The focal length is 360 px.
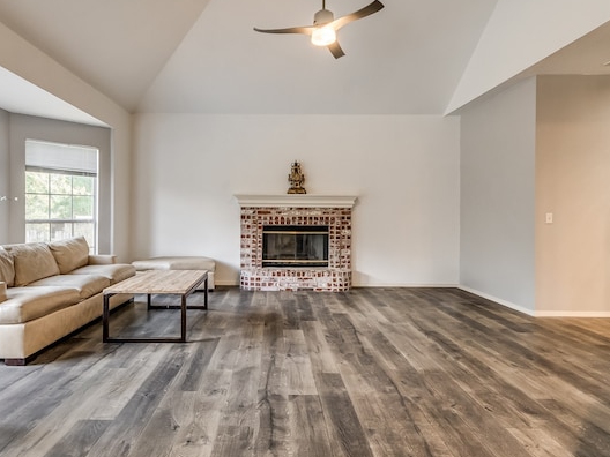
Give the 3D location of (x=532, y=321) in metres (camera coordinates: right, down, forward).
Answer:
(2.51, 1.03, 4.21)

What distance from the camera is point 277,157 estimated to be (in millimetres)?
6070

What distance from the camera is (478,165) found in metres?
5.59

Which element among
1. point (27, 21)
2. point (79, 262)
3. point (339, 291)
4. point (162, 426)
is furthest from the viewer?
point (339, 291)

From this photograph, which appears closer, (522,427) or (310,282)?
(522,427)

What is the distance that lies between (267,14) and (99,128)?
301 centimetres

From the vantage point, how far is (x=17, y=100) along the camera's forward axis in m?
4.08

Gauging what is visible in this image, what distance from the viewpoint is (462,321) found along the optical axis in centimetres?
414

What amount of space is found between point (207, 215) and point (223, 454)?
4.66m

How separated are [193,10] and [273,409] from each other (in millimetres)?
4508

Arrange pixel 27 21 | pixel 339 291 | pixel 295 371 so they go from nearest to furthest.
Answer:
1. pixel 295 371
2. pixel 27 21
3. pixel 339 291

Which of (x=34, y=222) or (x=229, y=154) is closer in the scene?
(x=34, y=222)

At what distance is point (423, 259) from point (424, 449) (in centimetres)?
463

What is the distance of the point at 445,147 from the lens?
6208mm

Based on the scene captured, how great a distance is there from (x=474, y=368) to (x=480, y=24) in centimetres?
431

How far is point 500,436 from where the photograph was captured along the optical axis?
196 cm

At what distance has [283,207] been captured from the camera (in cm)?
592

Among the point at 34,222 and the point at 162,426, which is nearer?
the point at 162,426

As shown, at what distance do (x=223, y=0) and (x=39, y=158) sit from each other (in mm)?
3308

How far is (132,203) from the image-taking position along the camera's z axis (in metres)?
5.95

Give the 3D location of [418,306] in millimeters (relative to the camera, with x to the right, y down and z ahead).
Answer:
(1470, 1013, 4849)

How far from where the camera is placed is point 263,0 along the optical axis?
437 centimetres

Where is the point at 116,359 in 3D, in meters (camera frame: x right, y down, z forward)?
(-1.50, 1.04, 2.82)
